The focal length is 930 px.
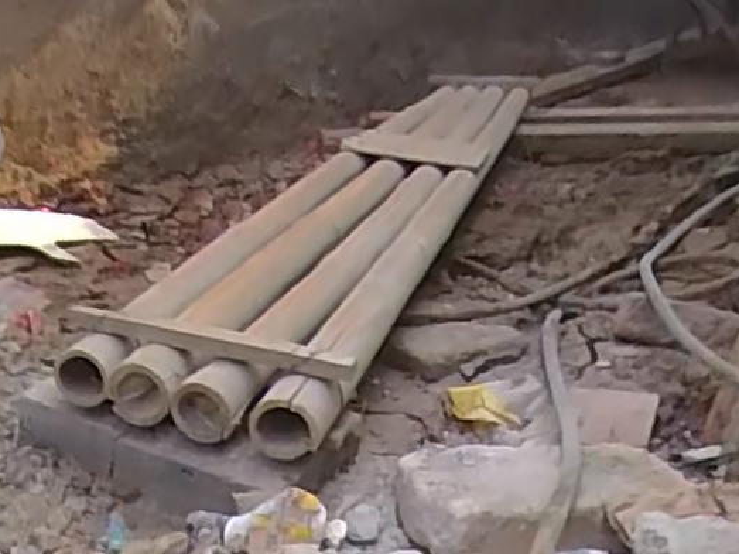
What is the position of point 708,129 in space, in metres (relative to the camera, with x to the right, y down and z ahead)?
(0.924, -0.402, 2.675)

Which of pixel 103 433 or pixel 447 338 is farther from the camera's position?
pixel 447 338

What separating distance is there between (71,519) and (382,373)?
52.2cm

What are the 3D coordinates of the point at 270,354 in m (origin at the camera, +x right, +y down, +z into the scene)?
(-0.108, 0.084, 1.006)

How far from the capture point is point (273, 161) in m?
2.358

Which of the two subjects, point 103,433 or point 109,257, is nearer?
point 103,433

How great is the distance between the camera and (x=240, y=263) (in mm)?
1329

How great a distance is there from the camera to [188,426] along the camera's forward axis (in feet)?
3.276

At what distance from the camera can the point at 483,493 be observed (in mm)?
902

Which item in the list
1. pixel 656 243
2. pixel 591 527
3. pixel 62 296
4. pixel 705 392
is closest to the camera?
pixel 591 527

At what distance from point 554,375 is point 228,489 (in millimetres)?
542

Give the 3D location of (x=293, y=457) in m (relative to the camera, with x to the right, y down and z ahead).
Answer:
(-0.080, 0.189, 0.968)

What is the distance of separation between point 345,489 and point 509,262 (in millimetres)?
942

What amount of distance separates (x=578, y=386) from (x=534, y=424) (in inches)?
3.81

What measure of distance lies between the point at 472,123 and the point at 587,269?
0.468m

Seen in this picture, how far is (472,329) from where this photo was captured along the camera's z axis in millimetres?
1445

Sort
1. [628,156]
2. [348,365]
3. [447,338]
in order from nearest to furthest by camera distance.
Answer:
[348,365] → [447,338] → [628,156]

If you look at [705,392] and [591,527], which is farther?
[705,392]

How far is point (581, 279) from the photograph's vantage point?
169.7 centimetres

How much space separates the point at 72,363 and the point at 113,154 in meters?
1.111

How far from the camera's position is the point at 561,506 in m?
0.831

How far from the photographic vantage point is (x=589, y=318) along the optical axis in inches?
59.80

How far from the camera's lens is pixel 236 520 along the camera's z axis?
0.920m
